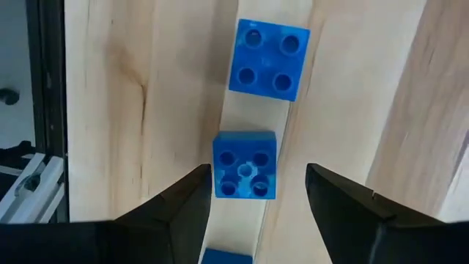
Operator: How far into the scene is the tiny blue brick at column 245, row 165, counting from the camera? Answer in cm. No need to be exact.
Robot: roughly 12 cm
